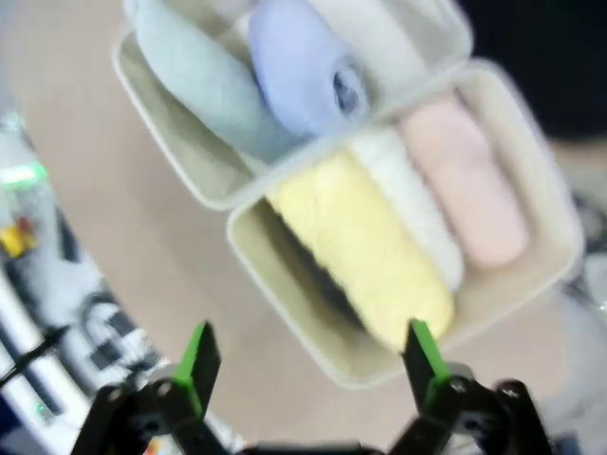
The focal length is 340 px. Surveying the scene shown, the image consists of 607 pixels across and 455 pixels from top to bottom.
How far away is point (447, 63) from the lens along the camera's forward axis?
240 mm

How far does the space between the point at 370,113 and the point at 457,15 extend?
119 mm

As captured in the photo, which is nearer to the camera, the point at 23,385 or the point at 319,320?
the point at 319,320

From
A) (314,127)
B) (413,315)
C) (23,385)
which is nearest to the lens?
(314,127)

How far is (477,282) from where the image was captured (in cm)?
34.4

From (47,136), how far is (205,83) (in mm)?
401

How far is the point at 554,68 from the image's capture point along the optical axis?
30.2 centimetres

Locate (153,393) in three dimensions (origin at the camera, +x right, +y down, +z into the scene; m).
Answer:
(-0.046, 0.049, 0.091)

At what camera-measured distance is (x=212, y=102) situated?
30.1 cm

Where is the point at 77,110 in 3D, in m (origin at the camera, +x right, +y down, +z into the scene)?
(-0.364, -0.200, 0.442)

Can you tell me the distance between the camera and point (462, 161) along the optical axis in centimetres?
31.3

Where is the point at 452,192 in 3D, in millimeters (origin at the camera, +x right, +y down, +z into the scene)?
(151, -43, 326)

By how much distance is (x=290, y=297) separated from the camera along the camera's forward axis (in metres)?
0.333

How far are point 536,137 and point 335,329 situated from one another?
0.284 metres

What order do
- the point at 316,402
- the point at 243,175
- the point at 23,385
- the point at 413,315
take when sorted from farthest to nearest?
1. the point at 23,385
2. the point at 316,402
3. the point at 243,175
4. the point at 413,315

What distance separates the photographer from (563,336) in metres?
0.418

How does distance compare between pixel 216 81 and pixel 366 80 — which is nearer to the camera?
pixel 216 81

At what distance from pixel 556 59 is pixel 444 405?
1.395ft

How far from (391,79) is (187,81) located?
0.751 feet

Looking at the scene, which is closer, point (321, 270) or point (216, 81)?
point (216, 81)

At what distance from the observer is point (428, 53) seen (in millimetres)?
320

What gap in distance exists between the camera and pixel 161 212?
1.525 feet

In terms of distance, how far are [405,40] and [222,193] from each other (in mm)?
274
